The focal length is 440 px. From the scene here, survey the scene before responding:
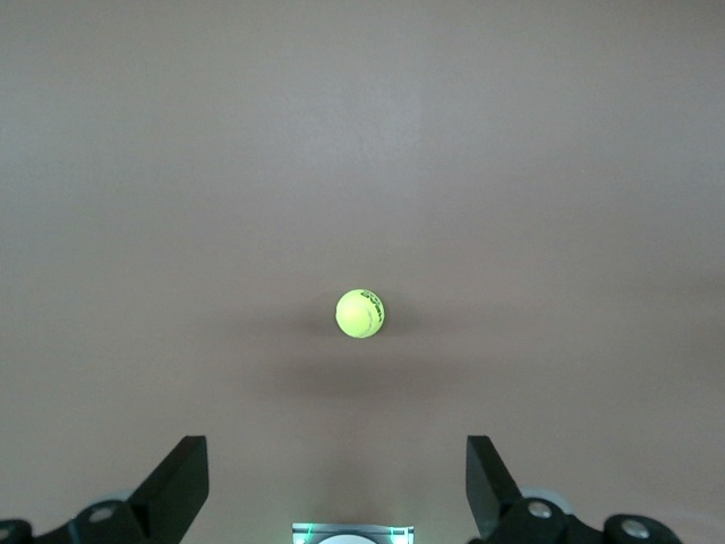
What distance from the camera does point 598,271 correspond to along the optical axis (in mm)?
621

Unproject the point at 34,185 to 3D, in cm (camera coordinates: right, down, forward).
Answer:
(-46.9, -13.0, 61.5)

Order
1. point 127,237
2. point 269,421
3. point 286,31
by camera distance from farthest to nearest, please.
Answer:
1. point 269,421
2. point 127,237
3. point 286,31

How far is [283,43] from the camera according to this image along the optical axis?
577 mm

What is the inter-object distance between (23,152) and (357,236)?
0.48 metres

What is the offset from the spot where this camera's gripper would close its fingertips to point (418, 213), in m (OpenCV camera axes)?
(0.084, -0.150, 0.448)

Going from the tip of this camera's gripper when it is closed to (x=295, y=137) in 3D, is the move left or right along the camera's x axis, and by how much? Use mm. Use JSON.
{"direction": "left", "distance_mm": 86}

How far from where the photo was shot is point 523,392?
2.144 feet

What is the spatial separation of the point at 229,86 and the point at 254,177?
12.3 centimetres

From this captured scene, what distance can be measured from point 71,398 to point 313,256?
438 mm

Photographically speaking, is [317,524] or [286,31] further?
[317,524]

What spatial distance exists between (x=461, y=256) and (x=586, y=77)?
0.29 meters

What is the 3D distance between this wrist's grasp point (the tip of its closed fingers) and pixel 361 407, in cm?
51.6

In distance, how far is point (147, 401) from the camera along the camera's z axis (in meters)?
0.67

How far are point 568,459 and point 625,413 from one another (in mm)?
112

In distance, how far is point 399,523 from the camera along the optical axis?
69.5 centimetres

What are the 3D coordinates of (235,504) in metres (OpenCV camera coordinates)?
(-0.209, 0.364, 0.696)

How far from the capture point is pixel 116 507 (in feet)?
0.34

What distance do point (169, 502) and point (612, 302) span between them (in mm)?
652

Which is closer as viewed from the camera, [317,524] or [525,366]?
[525,366]

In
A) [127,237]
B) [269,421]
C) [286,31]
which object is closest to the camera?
[286,31]

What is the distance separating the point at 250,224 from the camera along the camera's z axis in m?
0.62

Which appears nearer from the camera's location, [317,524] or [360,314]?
[360,314]

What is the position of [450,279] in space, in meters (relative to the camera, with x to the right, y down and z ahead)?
(0.120, 0.003, 0.627)

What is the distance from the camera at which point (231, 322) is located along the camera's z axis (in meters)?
0.64

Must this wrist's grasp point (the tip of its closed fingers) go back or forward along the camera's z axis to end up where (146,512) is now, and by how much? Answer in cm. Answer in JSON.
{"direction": "back", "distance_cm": 5.2}

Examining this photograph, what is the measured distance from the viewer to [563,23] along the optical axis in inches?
22.29
